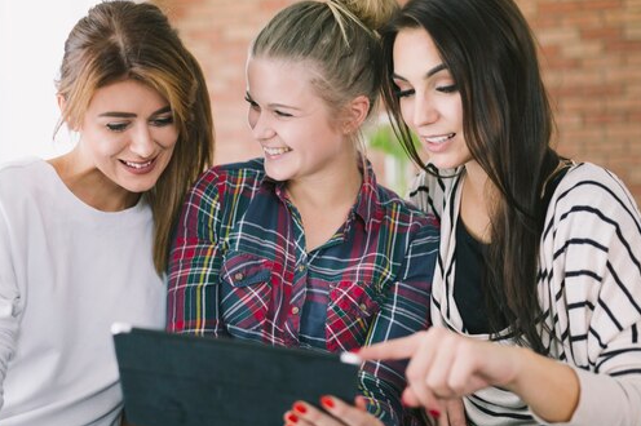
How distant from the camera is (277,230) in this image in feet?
5.31

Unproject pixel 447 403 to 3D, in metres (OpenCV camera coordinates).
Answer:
(0.21, 0.32, 1.53)

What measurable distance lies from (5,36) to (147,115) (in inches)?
77.7

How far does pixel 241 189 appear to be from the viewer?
1.66 metres

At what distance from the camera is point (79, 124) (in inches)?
60.9

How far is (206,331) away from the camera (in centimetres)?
153

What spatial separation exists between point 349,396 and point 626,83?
4.77 meters

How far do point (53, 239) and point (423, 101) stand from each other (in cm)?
66

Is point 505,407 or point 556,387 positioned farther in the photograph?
point 505,407

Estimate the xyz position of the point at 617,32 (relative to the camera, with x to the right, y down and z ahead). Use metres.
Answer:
(1.73, -1.05, 5.37)

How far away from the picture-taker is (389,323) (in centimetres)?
154

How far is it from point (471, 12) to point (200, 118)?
543mm

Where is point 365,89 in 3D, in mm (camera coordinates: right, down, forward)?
(83, -231, 1704)

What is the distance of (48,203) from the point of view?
1.53m

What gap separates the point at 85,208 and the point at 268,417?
0.63m

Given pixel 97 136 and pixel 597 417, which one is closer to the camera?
pixel 597 417

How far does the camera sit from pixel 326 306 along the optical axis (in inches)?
60.7

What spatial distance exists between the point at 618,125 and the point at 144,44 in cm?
439

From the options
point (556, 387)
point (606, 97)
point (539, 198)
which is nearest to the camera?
point (556, 387)

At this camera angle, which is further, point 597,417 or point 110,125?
point 110,125

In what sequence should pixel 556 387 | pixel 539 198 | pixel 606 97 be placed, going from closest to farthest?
pixel 556 387 < pixel 539 198 < pixel 606 97

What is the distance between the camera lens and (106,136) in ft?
5.04

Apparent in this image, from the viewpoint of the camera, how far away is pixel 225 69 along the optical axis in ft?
18.9
